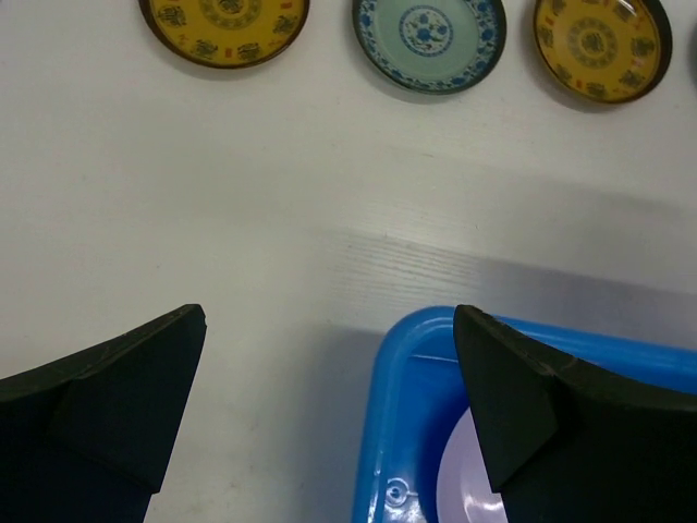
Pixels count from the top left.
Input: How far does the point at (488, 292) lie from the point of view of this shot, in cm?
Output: approximately 39.1 centimeters
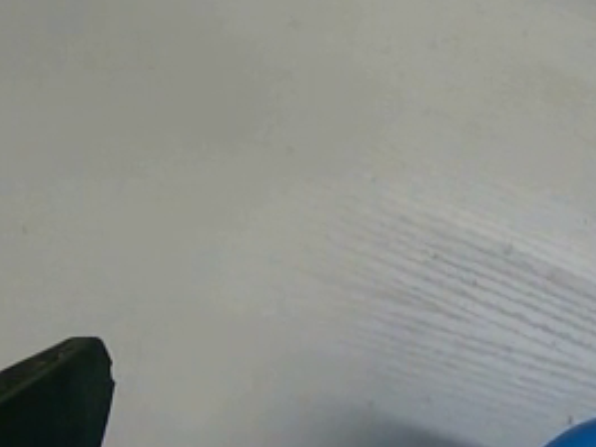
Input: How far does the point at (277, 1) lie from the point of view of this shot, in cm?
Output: approximately 37.9 centimeters
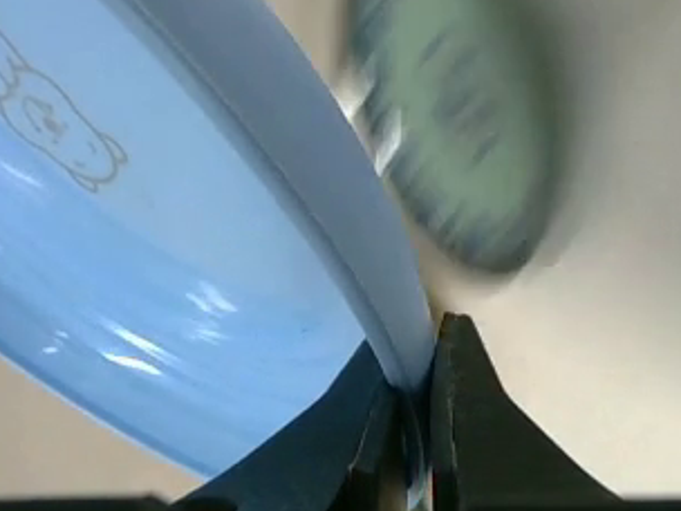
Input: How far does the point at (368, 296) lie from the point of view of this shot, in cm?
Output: approximately 10.8 centimeters
